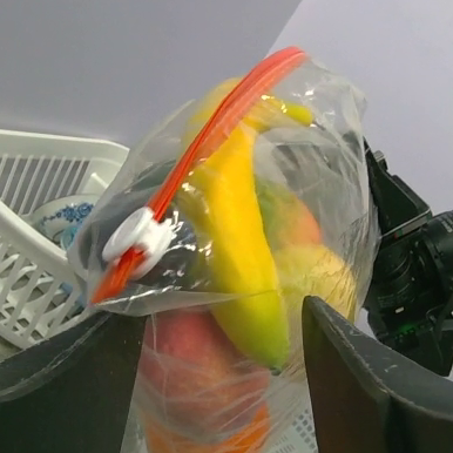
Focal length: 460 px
Which way should the camera pan to push the white slider out of the frame as quickly as possible: left or right?
Answer: right
Should a planner that only sees the right half of the picture be able to grasp the white slider?
Answer: no
